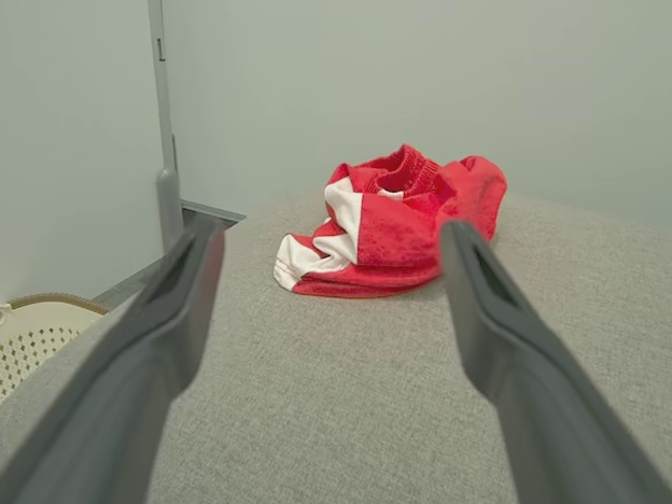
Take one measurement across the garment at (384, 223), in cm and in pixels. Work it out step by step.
True size ≈ 19.9 cm
Edges: (276, 259), (505, 185)
Size in pixels = √((505 - 276)² + (259 - 185)²) = 241 px
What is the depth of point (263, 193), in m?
1.125
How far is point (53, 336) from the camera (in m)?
0.777
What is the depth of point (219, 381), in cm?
32.0
